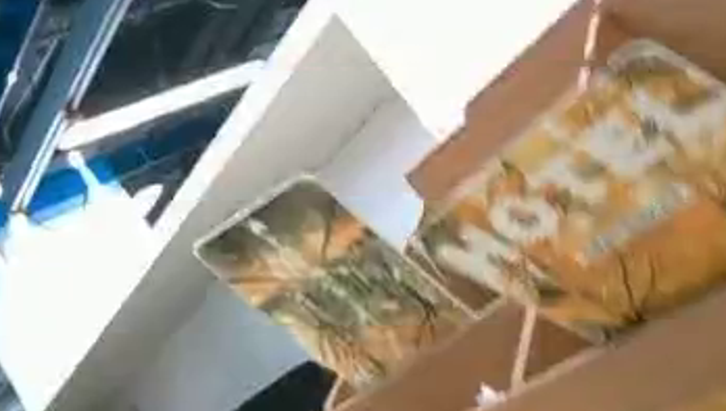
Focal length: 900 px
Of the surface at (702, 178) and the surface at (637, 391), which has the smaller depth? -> the surface at (702, 178)
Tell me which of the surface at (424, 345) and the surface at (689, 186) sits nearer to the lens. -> the surface at (689, 186)
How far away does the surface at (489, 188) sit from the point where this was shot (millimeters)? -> 136 mm
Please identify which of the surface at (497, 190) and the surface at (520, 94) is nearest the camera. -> the surface at (497, 190)
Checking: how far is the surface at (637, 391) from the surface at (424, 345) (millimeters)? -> 76 mm
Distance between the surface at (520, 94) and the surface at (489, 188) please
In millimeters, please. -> 164 mm
